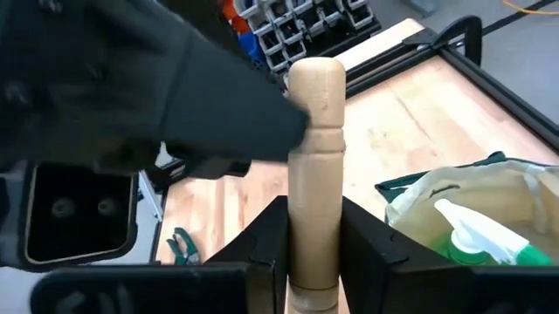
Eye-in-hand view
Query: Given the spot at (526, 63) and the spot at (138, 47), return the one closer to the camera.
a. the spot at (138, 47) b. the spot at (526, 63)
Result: a
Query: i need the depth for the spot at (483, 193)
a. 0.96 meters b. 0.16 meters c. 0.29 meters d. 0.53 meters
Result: c
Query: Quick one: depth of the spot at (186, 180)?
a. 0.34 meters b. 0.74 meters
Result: b
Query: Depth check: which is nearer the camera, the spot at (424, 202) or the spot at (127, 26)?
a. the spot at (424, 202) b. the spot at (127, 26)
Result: b
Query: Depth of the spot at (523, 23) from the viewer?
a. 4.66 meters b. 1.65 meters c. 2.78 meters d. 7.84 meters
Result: b
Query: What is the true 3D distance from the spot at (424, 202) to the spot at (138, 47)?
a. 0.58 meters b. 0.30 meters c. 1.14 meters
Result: b
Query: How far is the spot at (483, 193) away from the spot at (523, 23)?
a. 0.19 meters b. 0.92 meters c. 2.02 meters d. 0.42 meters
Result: c
